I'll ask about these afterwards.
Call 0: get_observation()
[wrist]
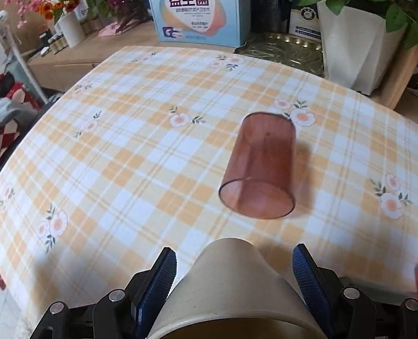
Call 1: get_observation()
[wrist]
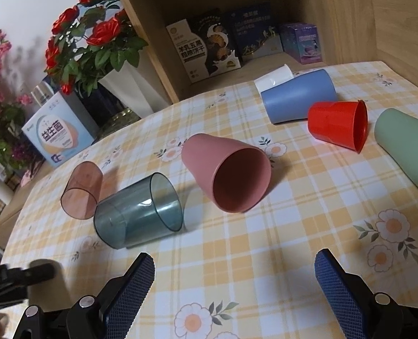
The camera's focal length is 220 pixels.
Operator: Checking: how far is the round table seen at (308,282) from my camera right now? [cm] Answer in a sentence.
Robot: The image puts the round table seen at (308,282) at a depth of 15.5 centimetres.
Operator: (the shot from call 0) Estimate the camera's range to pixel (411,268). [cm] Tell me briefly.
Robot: The distance between the lens and pixel (411,268) is 15.4 centimetres.
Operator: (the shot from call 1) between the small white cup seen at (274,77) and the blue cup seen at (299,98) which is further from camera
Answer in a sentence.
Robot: Between the small white cup seen at (274,77) and the blue cup seen at (299,98), the greater distance from the camera belongs to the small white cup.
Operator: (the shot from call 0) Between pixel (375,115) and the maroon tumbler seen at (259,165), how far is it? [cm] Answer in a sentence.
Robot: A string stretched from the maroon tumbler seen at (259,165) to pixel (375,115) would measure 28.1 centimetres.
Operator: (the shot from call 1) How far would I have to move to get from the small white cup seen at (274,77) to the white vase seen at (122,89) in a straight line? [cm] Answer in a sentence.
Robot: The small white cup seen at (274,77) and the white vase seen at (122,89) are 37.7 centimetres apart.
